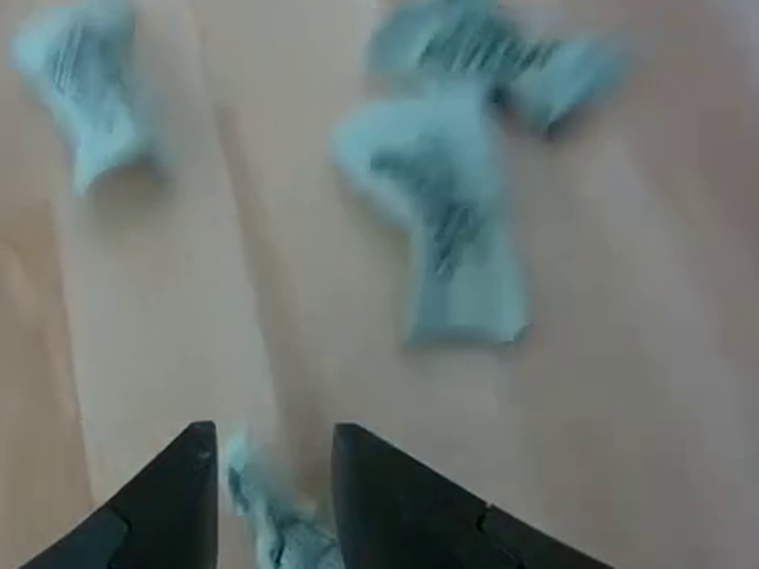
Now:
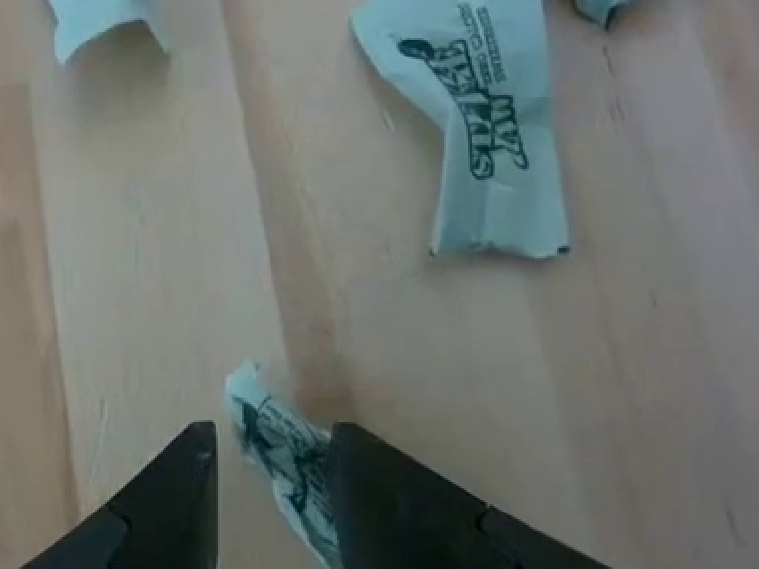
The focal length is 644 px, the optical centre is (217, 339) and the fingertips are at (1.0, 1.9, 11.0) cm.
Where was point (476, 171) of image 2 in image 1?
[440, 268]
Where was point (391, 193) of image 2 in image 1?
[369, 288]
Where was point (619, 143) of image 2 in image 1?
[565, 237]
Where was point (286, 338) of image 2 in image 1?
[280, 414]
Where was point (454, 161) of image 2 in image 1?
[422, 259]
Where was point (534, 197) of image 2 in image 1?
[493, 285]
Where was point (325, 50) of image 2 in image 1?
[310, 169]
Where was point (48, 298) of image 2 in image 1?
[72, 387]
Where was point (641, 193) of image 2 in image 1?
[588, 278]
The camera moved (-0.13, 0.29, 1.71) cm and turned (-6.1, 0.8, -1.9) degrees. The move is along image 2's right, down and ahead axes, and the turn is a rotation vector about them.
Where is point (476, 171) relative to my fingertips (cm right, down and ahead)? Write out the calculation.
Same point in image 1: (440, 268)
Lens distortion: small
With the camera's turn undone = (440, 268) rotated by (6.1, -0.8, 1.9) degrees = (437, 205)
Parallax in x = 437 − 476 = -39 px
Pixels from centre = 437 − 217 = 220 px
Depth = (focal length × move right − pixels from centre × move ahead) ÷ parallax = (644 × (-0.13) − 220 × 1.71) ÷ (-39) = (-83.72 − 376.2) ÷ (-39) = -459.92 ÷ (-39) = 11.8 cm
Right of the camera = (x − centre x) × depth ÷ focal length = (476 − 217) × 11.8 ÷ 644 = 4.7 cm
Down from the camera = (y − centre y) × depth ÷ focal length = (171 − 339) × 11.8 ÷ 644 = -3.1 cm
From the fingertips = (right, down, depth) − fingertips = (4.7, -3.1, 11.8) − (1.0, 1.9, 11.0) = (3.7, -5.0, 0.8) cm
Between the fingers? no
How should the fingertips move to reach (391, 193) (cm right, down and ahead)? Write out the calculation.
Same point in image 1: (369, 288)
Lens distortion: small
With the camera's turn undone = (369, 288) rotated by (6.1, -0.8, 1.9) degrees = (364, 223)
Parallax in y = 223 − 193 = 30 px
Pixels from centre = 223 − 339 = -116 px
Depth = (focal length × move down − pixels from centre × move ahead) ÷ parallax = (644 × 0.29 − (-116) × 1.71) ÷ 30 = (186.76 − (-198.36)) ÷ 30 = 385.12 ÷ 30 = 12.8 cm
Right of the camera = (x − centre x) × depth ÷ focal length = (391 − 217) × 12.8 ÷ 644 = 3.5 cm
Down from the camera = (y − centre y) × depth ÷ focal length = (193 − 339) × 12.8 ÷ 644 = -2.9 cm
From the fingertips = (right, down, depth) − fingertips = (3.5, -2.9, 12.8) − (1.0, 1.9, 11.0) = (2.5, -4.8, 1.8) cm
Between the fingers? no
